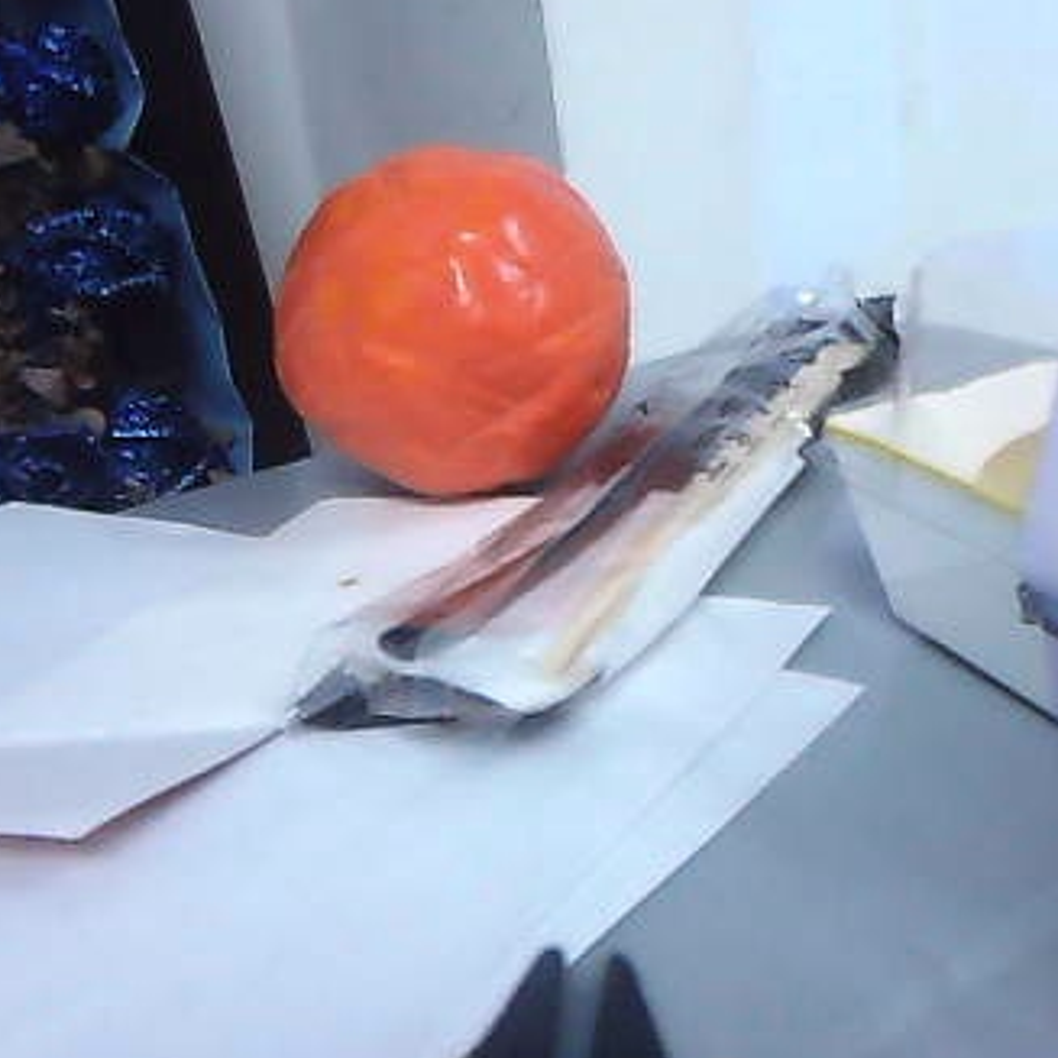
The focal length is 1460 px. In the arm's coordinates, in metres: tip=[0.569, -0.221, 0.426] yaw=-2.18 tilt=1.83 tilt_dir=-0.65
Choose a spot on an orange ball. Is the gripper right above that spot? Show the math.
Orange ball: at (461, 318)
Spot straight below the gripper: below the image
Offset right in the image ≈ -0.043 m
Offset up in the image ≈ 0.204 m
Image right, in the arm's axes = (cos(yaw), sin(yaw)) = (cos(-2.18), sin(-2.18)) = (-0.572, -0.820)
Image up, in the arm's axes = (-sin(yaw), cos(yaw)) = (0.820, -0.572)
Move = offset right · image right + offset up · image up = -0.043 · (-0.572, -0.820) + 0.204 · (0.820, -0.572) = (0.192, -0.081) m
New position = tip + move = (0.569, -0.221) + (0.192, -0.081) = (0.761, -0.302) m
Length of the move = √(0.192² + (-0.081)²) = 0.208 m
Lined up (within 0.02 m)? 0.208 ≥ 0.02, so no
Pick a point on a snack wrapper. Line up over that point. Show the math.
Snack wrapper: at (606, 529)
Spot straight below the gripper: below the image
Offset right in the image ≈ -0.019 m
Offset up in the image ≈ 0.182 m
Image right, in the arm's axes = (cos(yaw), sin(yaw)) = (cos(-2.18), sin(-2.18)) = (-0.572, -0.820)
Image up, in the arm's axes = (-sin(yaw), cos(yaw)) = (0.820, -0.572)
Move = offset right · image right + offset up · image up = -0.019 · (-0.572, -0.820) + 0.182 · (0.820, -0.572) = (0.160, -0.089) m
New position = tip + move = (0.569, -0.221) + (0.160, -0.089) = (0.729, -0.310) m
Length of the move = √(0.160² + (-0.089)²) = 0.183 m
Lined up before moving (within 0.02 m)? 0.183 ≥ 0.02, so no
